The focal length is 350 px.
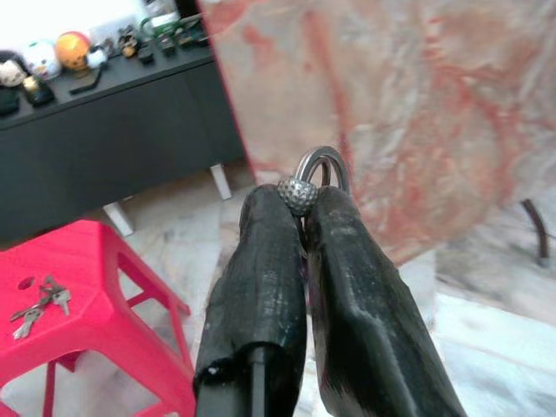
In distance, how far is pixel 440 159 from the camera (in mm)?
593

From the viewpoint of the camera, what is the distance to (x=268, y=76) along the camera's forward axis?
409mm

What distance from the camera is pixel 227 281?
6.2cm

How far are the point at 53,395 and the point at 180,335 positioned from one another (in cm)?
39.8

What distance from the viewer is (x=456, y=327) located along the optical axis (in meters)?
0.858

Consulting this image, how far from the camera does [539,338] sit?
31.72 inches

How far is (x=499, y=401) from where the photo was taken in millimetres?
734

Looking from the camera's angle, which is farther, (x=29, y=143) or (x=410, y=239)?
(x=29, y=143)

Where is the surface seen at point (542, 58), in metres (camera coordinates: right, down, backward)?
(0.435, -0.238, -0.569)

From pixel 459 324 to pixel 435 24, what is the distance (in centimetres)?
71.3

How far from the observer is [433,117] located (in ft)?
1.768

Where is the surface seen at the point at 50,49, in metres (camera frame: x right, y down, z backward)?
(-0.743, -0.511, -1.148)

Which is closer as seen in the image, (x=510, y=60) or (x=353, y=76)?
(x=353, y=76)

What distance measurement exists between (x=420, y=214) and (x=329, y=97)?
1.041 feet

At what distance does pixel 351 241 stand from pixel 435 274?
1.024 meters

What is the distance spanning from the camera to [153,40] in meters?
1.184
